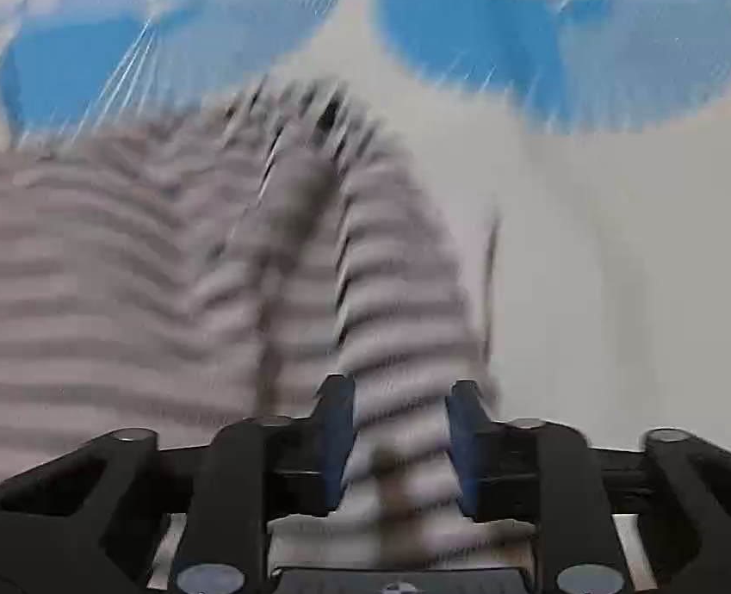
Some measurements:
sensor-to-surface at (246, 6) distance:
41 cm
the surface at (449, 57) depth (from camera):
36 cm
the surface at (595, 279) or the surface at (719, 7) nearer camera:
the surface at (595, 279)
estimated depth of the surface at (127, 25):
42 cm
